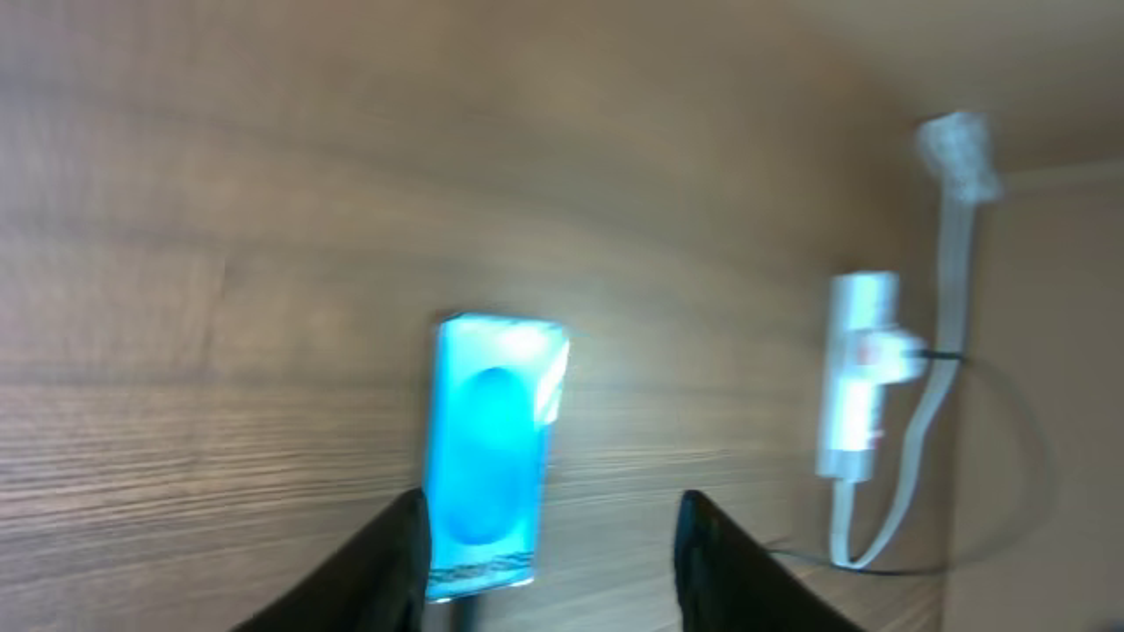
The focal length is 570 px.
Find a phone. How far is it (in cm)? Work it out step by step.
Position in the image: (501, 353)
Edges: (482, 589), (505, 317)
Size in the image = √((505 - 482)² + (589 - 317)²) = 273 px
Real size ≈ 14.5 cm
Distance = focal length × real size / size in the image = 570 × 14.5 / 273 = 30.3 cm
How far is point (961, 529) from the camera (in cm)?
80.1
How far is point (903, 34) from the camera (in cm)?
51.3
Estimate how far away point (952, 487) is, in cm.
79.2
